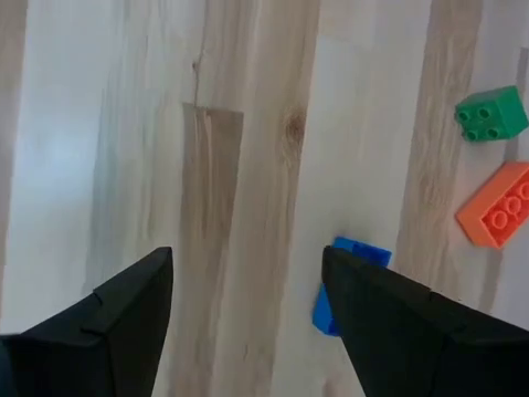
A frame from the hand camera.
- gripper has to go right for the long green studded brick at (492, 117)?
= yes
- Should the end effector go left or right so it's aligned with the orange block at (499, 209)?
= right
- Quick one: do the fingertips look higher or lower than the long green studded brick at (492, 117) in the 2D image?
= lower
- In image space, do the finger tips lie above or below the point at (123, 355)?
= above
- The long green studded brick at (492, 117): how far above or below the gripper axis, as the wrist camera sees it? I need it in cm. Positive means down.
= -2.7
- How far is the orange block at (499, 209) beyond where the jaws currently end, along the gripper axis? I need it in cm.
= 14.9
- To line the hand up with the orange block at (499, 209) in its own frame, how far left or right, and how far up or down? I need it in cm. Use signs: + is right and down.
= 20.1, 3.9
